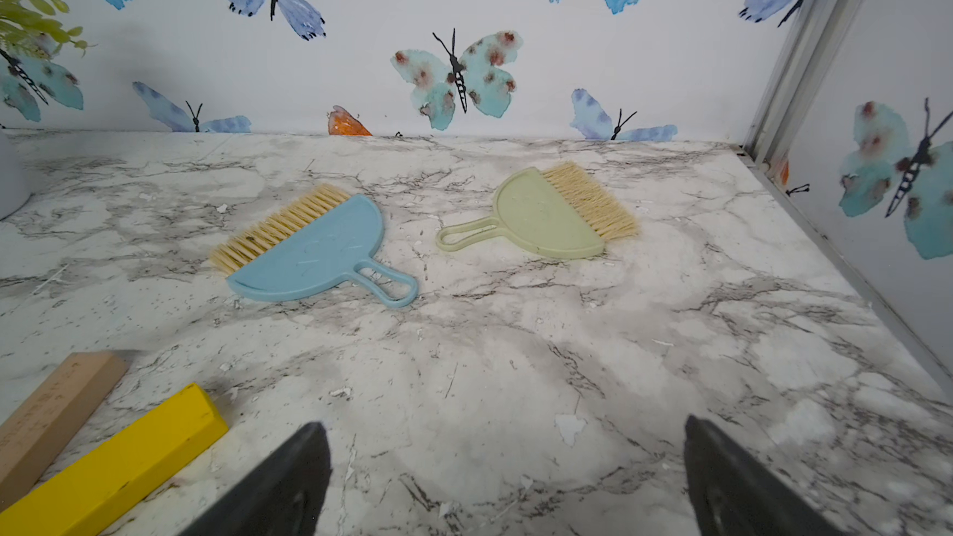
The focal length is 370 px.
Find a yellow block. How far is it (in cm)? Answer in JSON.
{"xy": [99, 477], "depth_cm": 16.5}
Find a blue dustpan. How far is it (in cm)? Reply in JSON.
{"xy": [315, 251], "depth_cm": 28.5}
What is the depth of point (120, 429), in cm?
19.5
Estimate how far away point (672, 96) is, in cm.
43.2
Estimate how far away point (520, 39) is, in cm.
40.9
